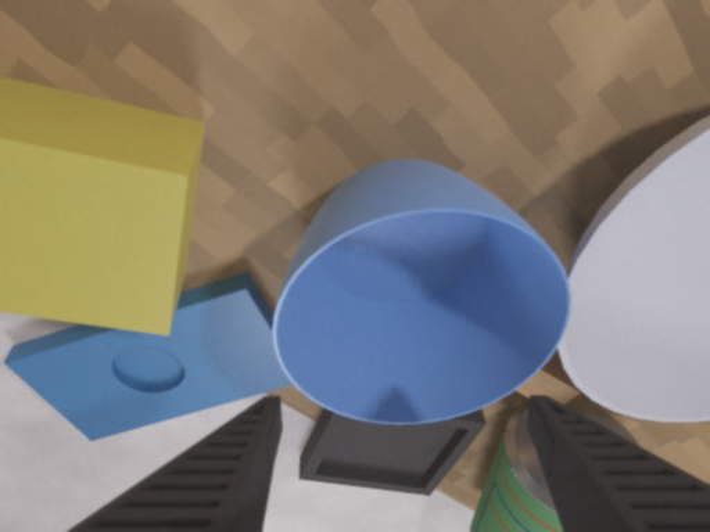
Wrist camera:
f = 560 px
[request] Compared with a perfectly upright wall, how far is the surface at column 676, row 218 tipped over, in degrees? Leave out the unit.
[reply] 90
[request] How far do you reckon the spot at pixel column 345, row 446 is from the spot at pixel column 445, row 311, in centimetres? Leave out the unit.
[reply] 11.8
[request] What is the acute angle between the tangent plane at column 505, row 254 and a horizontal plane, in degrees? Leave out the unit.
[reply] 73
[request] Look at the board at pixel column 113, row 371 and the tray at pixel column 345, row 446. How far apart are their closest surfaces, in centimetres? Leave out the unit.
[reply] 2.0
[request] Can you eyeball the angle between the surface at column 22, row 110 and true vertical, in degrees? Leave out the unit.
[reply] 0
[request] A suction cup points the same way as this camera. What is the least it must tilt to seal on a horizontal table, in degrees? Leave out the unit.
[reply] 39
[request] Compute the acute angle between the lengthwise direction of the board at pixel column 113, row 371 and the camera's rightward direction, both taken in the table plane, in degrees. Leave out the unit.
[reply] 19
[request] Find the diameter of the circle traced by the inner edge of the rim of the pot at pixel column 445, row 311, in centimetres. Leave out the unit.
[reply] 10.0
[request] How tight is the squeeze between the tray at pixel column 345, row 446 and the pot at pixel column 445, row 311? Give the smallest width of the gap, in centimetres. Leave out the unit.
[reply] 5.0
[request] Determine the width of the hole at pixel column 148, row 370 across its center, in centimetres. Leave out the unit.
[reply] 3.3
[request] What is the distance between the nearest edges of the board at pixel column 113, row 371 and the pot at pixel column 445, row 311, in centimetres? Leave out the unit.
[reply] 2.6
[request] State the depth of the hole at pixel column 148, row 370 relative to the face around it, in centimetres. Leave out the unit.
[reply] 0.5
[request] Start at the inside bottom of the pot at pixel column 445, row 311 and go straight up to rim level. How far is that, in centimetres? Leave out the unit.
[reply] 5.6
